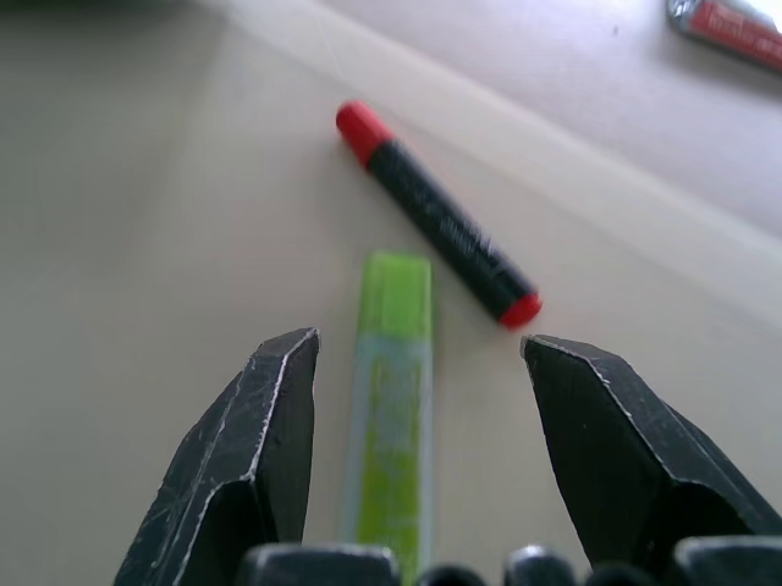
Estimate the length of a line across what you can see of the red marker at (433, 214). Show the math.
Real span ≈ 1.7 cm
Edge pixels: (418, 229), (451, 199)
Span in the image = √((451 - 418)² + (229 - 199)²) = 45 px
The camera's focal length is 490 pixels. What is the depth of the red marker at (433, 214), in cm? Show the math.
Distance = focal length · real span / span in the image = 490 · 1.7 / 45 = 18.5 cm
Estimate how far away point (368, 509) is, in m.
0.129
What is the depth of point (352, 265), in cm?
17.4
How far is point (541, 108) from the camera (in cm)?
23.2
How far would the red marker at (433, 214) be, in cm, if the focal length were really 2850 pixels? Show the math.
Distance = focal length · real span / span in the image = 2850 · 1.7 / 45 = 107.7 cm
